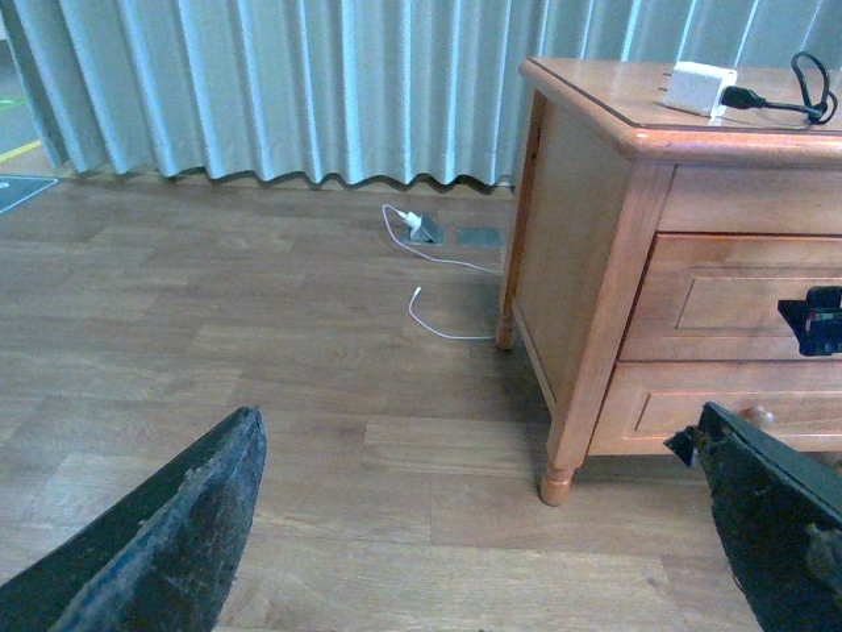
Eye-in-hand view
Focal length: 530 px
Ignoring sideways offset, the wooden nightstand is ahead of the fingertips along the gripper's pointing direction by 14.8 in.
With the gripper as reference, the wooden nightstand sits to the right.
